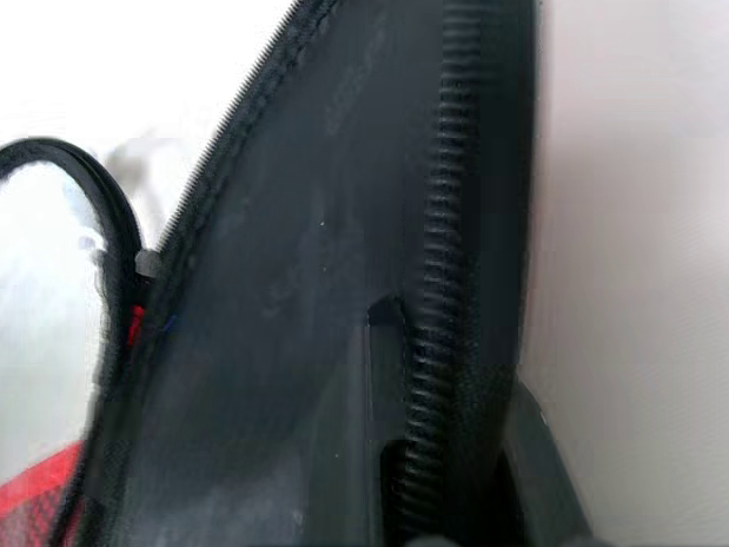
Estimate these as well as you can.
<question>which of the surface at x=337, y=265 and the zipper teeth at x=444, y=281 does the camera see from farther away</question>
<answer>surface at x=337, y=265</answer>
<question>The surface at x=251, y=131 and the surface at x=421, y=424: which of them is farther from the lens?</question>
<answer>surface at x=251, y=131</answer>
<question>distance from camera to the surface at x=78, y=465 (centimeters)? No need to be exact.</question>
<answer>14</answer>
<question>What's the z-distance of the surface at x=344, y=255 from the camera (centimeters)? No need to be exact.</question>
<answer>12</answer>
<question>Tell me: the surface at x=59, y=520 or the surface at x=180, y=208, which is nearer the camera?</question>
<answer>surface at x=59, y=520</answer>
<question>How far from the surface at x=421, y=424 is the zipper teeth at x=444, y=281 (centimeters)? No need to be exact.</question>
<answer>2</answer>
